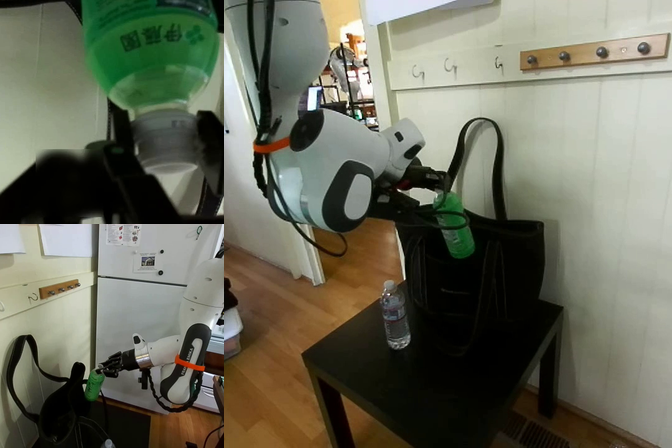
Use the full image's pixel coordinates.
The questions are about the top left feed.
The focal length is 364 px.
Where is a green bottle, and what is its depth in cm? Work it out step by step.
Position in the image: (146, 14)
Edge pixels: (84, 45), (218, 37)
Size in the image = √((218 − 84)² + (45 − 37)²) = 134 px
Actual size ≈ 6.1 cm
Distance from the camera = focal length × actual size ÷ size in the image = 364 × 6.1 ÷ 134 = 16.6 cm
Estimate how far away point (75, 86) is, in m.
0.467
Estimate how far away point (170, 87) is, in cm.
15.8
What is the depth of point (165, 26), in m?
0.151
